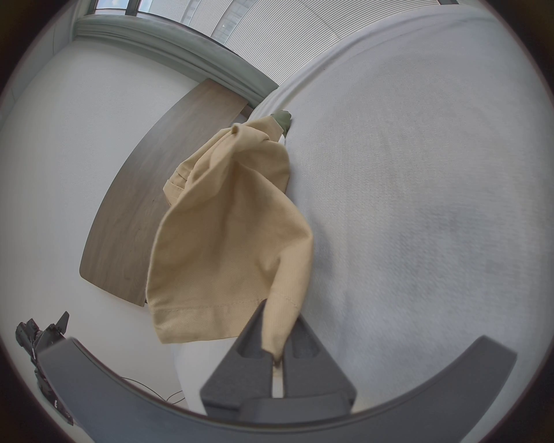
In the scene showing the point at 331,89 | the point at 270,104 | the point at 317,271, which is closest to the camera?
the point at 317,271

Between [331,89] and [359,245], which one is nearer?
[359,245]

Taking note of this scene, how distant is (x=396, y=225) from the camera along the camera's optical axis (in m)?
0.07

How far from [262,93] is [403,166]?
1.22m

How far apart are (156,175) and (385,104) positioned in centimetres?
89.6

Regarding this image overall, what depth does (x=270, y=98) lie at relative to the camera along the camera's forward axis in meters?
0.69

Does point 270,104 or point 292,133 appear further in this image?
point 270,104

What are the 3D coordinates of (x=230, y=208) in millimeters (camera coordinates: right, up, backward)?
(-39, 12, -126)

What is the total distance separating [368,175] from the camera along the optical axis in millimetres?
93

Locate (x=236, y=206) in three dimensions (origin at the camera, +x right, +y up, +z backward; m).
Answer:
(-0.034, 0.014, -0.127)

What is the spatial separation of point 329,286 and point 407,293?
0.04 m

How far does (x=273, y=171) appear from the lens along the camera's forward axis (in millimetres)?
151

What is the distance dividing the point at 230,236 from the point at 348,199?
0.315 feet

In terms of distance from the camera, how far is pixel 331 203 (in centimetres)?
10.9

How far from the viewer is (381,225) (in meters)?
0.07

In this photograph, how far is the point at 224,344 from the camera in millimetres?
135

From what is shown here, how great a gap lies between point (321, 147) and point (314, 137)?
1.20 inches

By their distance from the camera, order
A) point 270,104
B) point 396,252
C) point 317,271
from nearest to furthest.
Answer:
point 396,252 < point 317,271 < point 270,104

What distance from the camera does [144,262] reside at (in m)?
0.56

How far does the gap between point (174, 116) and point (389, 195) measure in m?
1.10

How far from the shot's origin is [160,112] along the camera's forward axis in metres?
0.66

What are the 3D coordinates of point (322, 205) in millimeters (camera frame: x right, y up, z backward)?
(36, 13, -115)

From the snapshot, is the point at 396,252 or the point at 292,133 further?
the point at 292,133
